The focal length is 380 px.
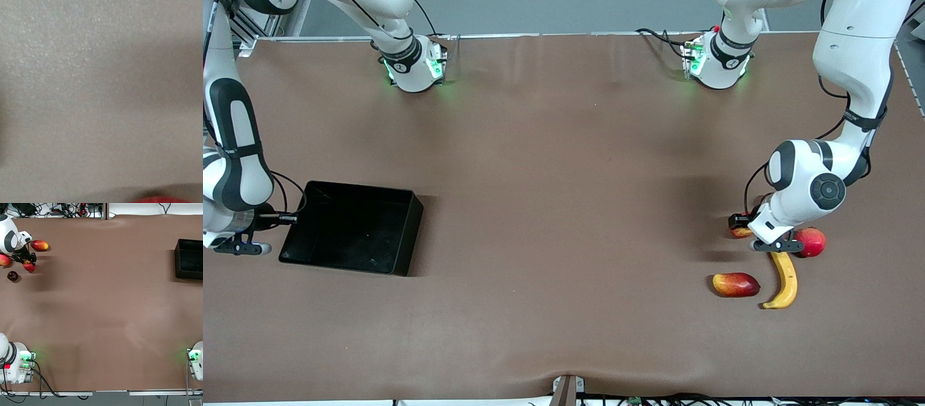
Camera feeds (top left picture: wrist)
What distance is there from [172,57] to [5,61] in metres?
0.076

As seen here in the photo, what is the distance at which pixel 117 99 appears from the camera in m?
0.177

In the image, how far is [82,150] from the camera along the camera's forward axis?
184 mm

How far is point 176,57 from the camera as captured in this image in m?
0.170

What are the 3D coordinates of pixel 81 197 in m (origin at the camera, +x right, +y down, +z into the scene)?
(-0.010, 0.047, 0.187)

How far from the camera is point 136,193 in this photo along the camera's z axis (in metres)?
0.182

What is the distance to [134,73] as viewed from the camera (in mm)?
174

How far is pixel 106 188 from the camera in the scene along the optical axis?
18.4 cm

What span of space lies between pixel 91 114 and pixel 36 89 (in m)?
0.027

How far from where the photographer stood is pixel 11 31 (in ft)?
0.601

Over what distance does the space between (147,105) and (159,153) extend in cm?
2.3

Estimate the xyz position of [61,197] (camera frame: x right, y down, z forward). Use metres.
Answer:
(-0.019, 0.047, 0.189)

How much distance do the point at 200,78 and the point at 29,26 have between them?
0.260 feet

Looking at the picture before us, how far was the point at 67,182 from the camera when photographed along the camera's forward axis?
0.188m

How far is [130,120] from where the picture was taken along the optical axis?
0.177 meters

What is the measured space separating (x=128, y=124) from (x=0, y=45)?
67mm

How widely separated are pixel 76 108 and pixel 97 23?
0.039m

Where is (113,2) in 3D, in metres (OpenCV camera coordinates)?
(0.006, -0.043, 0.172)
